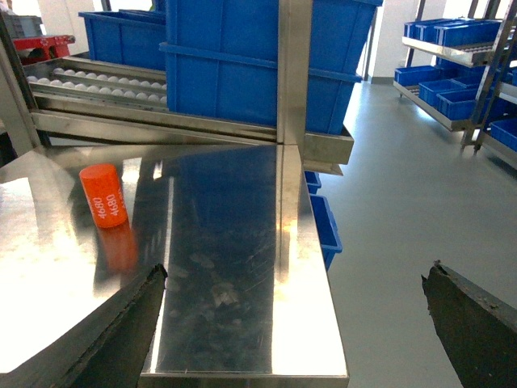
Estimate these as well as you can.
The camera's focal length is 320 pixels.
Compute the distance from the fingertips to the capacitor. I need it in mm. A rough figure will do. Return JSON.
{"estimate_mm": 412}
